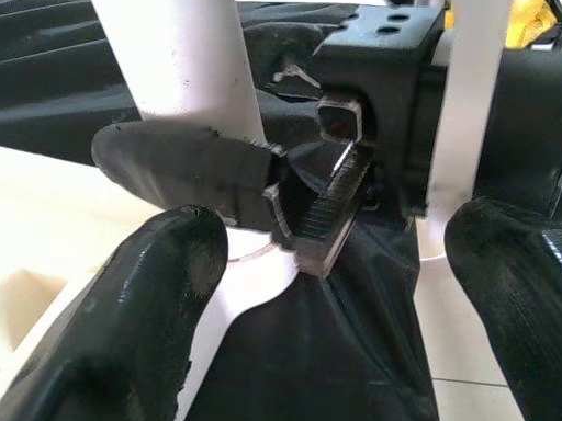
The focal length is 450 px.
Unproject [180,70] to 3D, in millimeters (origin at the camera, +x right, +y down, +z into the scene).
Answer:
(-27, -38, 122)

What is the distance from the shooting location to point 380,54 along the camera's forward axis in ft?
0.329

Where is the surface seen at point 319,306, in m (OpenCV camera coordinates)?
(0.017, 0.041, 0.193)

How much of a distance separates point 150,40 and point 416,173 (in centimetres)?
7.8

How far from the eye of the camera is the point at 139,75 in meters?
0.126

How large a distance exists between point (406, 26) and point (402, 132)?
0.026 m

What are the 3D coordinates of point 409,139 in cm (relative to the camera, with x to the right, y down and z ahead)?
(3.1, -1.7, 10.7)

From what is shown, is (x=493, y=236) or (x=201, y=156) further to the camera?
(x=201, y=156)

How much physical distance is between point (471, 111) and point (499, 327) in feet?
0.139

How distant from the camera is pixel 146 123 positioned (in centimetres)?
12.9

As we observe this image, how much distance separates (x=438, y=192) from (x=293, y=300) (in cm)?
10.7

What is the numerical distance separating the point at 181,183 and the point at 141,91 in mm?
33

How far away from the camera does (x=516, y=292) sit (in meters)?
0.071

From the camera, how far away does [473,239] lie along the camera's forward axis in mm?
85

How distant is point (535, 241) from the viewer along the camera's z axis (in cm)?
6.9

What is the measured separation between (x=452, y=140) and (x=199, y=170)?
0.061 m

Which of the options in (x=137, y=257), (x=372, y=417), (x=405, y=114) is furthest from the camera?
(x=372, y=417)

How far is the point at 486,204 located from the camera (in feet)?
0.279

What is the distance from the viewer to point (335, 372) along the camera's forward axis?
0.574 feet

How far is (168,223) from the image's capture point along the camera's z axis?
8.5 cm

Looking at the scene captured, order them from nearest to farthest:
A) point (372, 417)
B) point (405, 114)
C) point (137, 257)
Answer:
point (137, 257)
point (405, 114)
point (372, 417)

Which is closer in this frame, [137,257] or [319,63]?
[137,257]

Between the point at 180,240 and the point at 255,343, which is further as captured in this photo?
the point at 255,343
